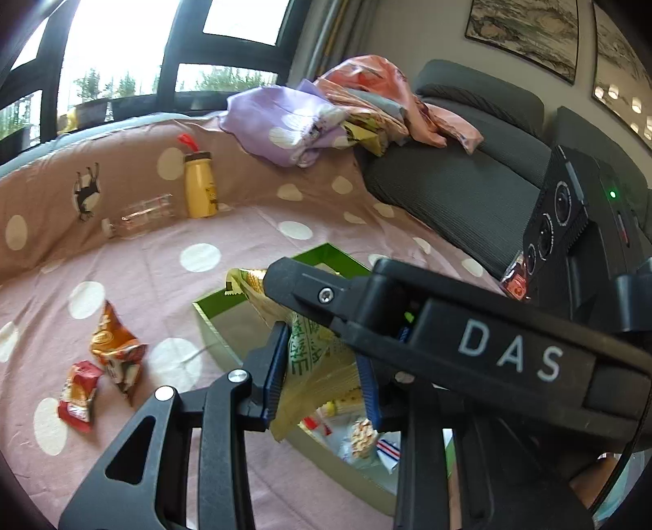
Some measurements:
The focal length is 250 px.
The camera is separated from the pink dotted bedsheet near column 163, row 285 by 30cm.
From the grey cushion near column 448, row 184 to the green-rimmed box near column 326, row 253 it is 54cm.
Point column 357, row 470 sits 13cm from the camera.
The distance between the camera and the green-rimmed box near column 326, row 253 comes out to 36cm.
